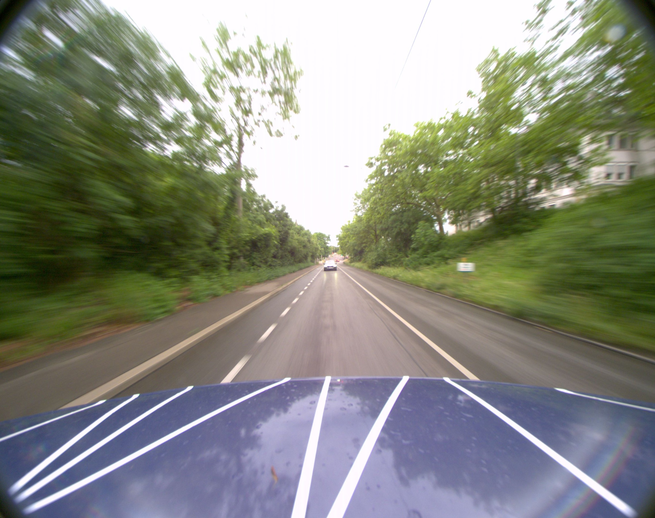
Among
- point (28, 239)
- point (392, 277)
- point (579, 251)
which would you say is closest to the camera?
point (28, 239)

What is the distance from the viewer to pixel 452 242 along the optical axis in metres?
21.1

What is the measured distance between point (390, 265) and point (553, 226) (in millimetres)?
15759

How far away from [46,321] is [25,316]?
0.30 metres

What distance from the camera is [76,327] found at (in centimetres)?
457

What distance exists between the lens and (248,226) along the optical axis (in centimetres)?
1499

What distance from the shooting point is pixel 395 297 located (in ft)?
33.8

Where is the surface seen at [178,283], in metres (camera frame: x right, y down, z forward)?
(-5.54, 0.82, 8.50)

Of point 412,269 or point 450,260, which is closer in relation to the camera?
point 450,260

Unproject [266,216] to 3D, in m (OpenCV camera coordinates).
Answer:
(-5.30, -3.80, 19.49)

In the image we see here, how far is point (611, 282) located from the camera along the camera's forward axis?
490cm

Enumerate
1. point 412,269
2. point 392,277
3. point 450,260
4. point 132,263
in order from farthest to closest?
point 392,277, point 412,269, point 450,260, point 132,263

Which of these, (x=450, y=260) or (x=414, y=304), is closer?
(x=414, y=304)

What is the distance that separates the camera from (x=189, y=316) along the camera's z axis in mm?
6437

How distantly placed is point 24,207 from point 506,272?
14.0 m

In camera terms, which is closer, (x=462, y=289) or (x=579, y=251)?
(x=579, y=251)

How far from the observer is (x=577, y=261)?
231 inches

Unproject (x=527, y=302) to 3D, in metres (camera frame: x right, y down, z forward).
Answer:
(5.74, 1.19, 6.67)

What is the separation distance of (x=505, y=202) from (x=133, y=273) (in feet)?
63.1

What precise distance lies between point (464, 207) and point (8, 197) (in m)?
16.6

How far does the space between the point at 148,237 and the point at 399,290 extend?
37.7 ft

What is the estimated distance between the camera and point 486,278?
10.3 m

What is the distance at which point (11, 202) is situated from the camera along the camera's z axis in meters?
4.06
